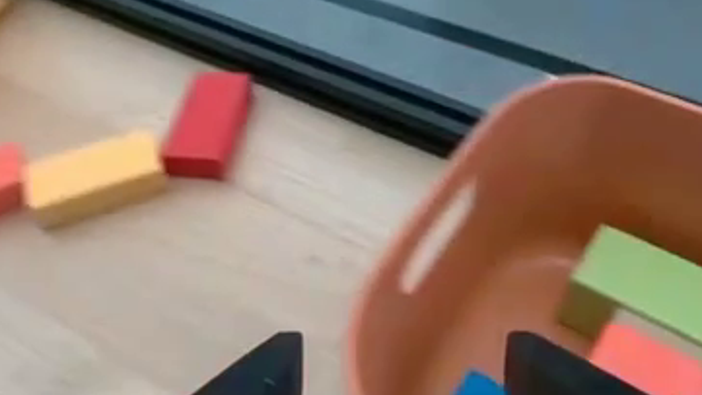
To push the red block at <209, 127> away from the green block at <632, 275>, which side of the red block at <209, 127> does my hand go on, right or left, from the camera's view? right
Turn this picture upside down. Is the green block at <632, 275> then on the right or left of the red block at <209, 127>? left
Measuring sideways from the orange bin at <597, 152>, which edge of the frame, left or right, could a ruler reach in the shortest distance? right
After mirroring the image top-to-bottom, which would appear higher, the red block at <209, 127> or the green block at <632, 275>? the green block
